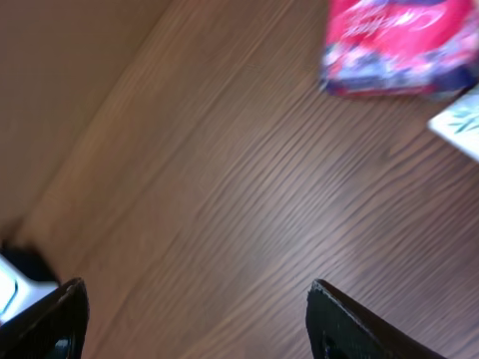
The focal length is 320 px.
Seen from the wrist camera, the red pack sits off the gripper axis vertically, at 6 centimetres up.
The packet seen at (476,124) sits 33 centimetres from the gripper's fingertips.
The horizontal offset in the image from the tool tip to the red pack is 18 centimetres right.
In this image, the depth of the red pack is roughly 29 centimetres.
